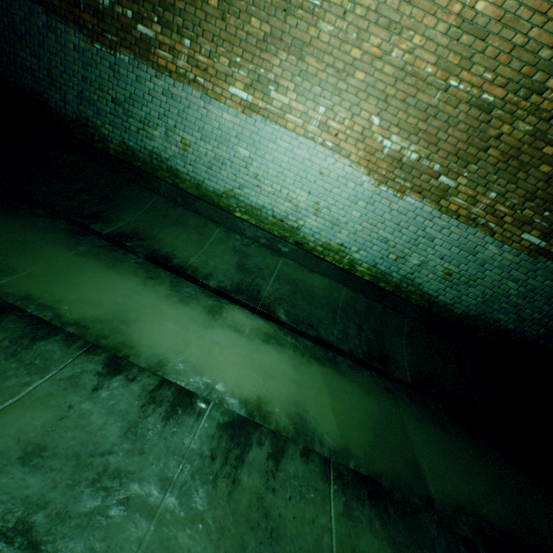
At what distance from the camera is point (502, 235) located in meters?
4.31

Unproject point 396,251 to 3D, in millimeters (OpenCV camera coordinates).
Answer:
(2068, -425, 4777)

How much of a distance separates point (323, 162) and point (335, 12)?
173 cm

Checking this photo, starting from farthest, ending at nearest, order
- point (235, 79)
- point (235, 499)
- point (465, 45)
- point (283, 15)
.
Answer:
point (235, 79)
point (283, 15)
point (465, 45)
point (235, 499)

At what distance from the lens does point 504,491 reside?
10.9ft

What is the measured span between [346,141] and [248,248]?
2313 mm

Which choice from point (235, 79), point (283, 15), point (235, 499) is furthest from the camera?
point (235, 79)

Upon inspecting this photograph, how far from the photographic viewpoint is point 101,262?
12.2ft

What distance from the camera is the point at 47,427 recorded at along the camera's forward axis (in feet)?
6.13

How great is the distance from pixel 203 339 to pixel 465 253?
4.32 m

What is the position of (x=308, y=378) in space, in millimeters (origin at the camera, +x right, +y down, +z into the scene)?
(402, 1293, 3521)

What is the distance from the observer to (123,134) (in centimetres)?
485

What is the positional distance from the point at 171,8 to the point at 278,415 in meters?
5.50

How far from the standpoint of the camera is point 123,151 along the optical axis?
4.99 meters

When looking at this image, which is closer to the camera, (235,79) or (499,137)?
(499,137)

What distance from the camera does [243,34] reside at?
12.5 feet

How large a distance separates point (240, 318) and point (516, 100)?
442 centimetres

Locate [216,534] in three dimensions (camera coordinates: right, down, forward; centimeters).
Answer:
(-37, 161, 173)

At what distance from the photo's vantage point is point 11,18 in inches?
173

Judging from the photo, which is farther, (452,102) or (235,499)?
(452,102)

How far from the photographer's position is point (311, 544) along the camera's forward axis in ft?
6.40

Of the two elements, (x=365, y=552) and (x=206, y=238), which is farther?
(x=206, y=238)

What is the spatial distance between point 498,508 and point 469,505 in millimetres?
445
